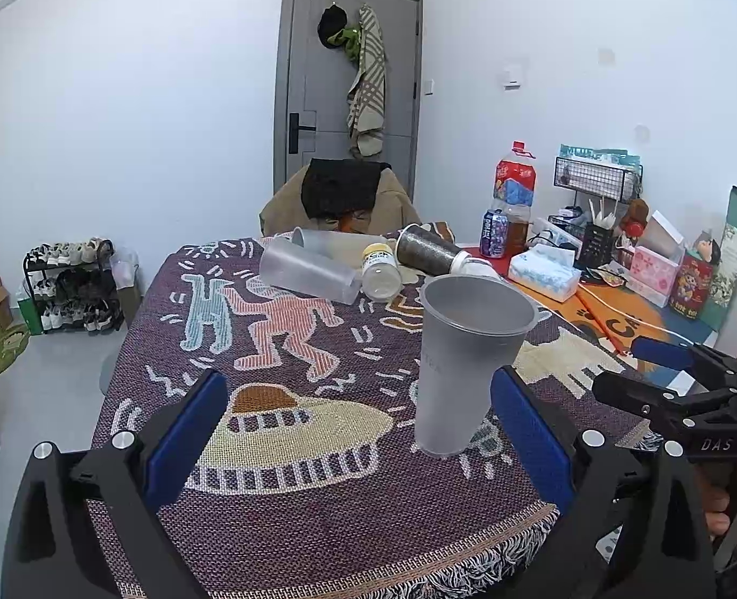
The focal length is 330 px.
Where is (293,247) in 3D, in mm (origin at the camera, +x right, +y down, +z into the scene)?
(-125, -85, 535)

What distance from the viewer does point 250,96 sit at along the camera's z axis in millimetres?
1490

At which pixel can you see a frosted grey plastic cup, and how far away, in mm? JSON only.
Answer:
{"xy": [465, 363], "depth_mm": 211}

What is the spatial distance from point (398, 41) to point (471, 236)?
1.31 meters

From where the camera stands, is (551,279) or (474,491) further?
(551,279)

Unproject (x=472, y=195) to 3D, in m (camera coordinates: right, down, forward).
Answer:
(0.529, -0.514, 1.553)

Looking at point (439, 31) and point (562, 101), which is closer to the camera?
point (562, 101)

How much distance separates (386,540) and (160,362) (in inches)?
12.28

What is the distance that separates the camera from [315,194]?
3.864 ft

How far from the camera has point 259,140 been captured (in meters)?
1.63

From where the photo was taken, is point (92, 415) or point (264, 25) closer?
point (92, 415)

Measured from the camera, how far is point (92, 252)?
1.32 meters

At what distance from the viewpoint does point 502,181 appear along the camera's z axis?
0.77 metres

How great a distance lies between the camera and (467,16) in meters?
1.20

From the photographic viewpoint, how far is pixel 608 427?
0.949ft

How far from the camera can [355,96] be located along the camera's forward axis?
1.64 m

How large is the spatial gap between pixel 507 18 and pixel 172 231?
209.3 centimetres

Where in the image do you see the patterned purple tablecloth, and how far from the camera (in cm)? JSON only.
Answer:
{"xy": [304, 498], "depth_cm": 22.9}

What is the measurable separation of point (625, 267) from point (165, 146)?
210.5 cm
